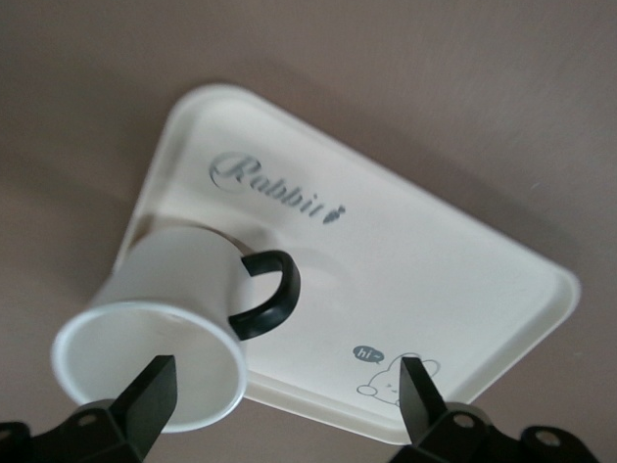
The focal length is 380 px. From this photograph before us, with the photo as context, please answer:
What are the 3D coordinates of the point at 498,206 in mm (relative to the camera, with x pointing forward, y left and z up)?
(250, -127, 17)

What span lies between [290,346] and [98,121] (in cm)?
20.7

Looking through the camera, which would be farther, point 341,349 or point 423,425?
point 341,349

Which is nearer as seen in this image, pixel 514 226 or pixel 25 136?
pixel 25 136

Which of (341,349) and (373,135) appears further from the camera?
(341,349)

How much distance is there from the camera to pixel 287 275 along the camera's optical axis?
0.696ft

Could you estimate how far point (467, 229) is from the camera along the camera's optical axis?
25.6cm

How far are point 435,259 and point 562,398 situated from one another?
21.3cm

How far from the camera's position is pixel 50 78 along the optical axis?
8.18 inches

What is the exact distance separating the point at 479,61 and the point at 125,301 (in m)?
0.221

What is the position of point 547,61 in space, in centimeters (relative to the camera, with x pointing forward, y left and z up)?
(20.8, -13.3, 9.5)

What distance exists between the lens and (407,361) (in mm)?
142

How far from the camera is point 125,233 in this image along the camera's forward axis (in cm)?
25.0

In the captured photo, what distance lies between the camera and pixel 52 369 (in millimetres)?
312

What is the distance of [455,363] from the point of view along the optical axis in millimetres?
318

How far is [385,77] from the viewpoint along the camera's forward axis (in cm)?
21.1

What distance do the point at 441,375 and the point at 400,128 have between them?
0.219 m

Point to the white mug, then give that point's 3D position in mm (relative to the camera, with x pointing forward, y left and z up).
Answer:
(162, 329), at (258, 100, -67)
